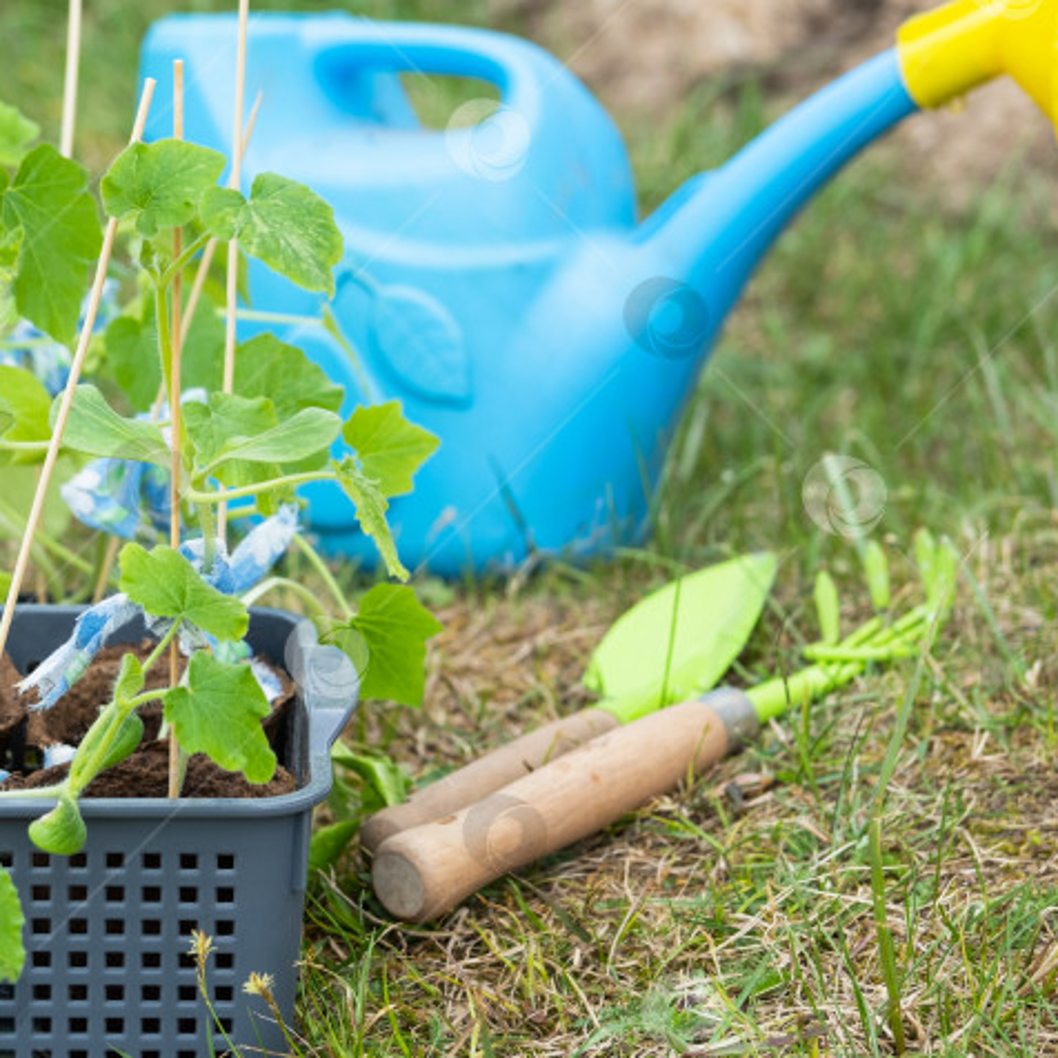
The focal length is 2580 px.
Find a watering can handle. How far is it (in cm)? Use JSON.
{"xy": [443, 61], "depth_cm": 134.6}
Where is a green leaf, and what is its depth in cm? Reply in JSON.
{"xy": [52, 241], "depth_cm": 97.2}
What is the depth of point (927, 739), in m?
1.131
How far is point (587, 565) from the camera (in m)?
1.368
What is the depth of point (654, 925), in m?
1.029
